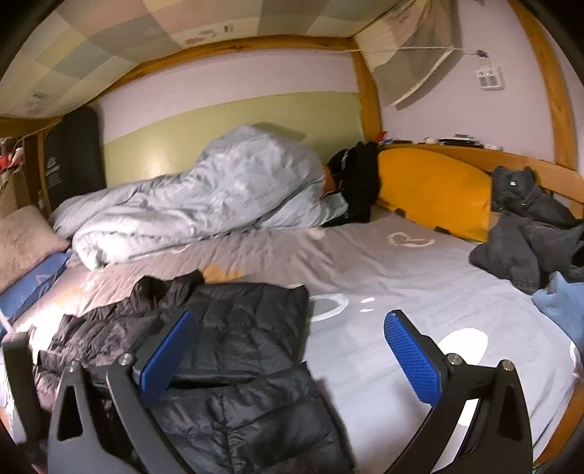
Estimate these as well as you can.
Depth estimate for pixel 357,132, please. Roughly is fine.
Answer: 108 cm.
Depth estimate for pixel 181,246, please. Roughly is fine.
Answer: 69 cm.
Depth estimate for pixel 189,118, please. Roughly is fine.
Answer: 89 cm.
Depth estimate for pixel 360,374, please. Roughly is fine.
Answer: 22 cm.
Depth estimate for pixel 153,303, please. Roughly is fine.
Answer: 38 cm.
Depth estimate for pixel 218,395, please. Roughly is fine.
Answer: 17 cm.
